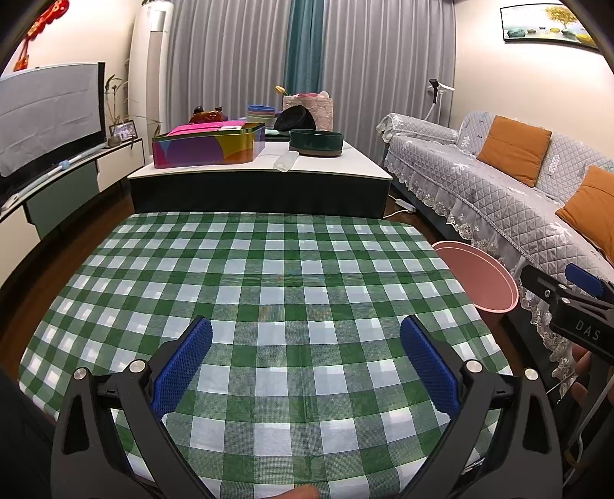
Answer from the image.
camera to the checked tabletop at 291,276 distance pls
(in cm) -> approximately 33.3 centimeters
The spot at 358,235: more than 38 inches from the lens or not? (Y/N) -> N
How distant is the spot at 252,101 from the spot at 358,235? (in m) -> approximately 2.030 meters
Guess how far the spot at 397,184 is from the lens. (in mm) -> approximately 1536 millimeters
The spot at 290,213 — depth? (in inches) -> approximately 19.1 inches
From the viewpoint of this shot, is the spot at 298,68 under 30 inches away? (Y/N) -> N
